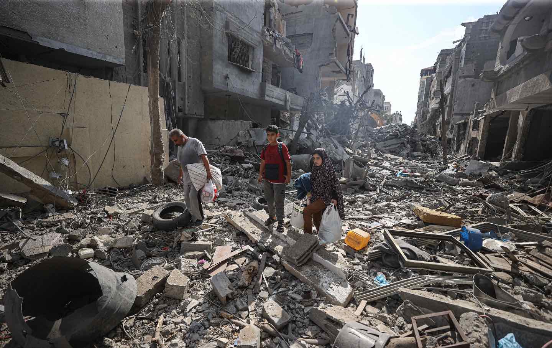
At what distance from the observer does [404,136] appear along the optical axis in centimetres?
2367

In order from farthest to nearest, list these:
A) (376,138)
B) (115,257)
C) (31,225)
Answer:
(376,138), (31,225), (115,257)

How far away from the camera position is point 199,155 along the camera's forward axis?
443cm

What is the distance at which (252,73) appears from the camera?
46.6 feet

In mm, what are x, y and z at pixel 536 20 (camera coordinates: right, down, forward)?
(8307, -4890, 7523)

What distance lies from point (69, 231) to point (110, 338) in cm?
292

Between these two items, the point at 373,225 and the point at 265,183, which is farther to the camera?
the point at 373,225

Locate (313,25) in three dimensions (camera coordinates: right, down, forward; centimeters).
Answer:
(342, -1360, 2158)

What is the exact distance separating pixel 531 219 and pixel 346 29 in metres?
22.2

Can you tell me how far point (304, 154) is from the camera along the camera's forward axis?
41.9 ft

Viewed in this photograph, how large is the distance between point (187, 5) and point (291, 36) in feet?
49.2

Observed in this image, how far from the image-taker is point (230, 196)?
7.41 metres

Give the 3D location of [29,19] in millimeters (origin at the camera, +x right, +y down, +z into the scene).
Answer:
(-6101, -3817, 5844)

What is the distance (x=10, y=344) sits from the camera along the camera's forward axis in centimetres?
210

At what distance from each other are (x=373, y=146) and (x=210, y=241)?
22.1 metres

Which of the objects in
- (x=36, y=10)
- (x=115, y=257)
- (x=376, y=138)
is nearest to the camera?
(x=115, y=257)

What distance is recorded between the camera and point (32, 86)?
5.56 meters

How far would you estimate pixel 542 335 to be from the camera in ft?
7.11

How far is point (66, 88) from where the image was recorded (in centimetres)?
610

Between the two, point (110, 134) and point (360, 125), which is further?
point (360, 125)

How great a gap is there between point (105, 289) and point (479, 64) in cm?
3221

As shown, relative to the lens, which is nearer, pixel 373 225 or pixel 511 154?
pixel 373 225

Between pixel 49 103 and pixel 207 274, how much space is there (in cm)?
612
